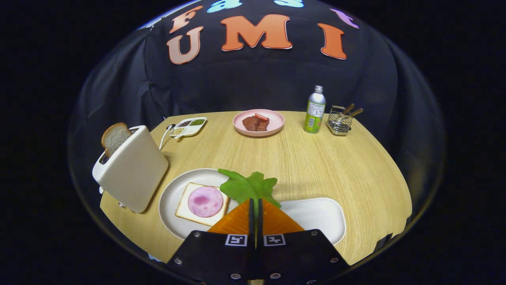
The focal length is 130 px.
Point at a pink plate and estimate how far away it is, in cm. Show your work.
Location: (276, 120)
Edges: (233, 122), (284, 122)
Size in the image = 284 - 233 = 51 px
Real size ≈ 21.3 cm
Distance = focal length * real size / size in the image = 130 * 21.3 / 51 = 54.3 cm
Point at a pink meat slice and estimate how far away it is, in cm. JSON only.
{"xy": [206, 198], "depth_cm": 23.2}
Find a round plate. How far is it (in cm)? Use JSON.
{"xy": [206, 176], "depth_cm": 29.7}
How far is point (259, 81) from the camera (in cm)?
64.0
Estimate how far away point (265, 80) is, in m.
0.630
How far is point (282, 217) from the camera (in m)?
0.098
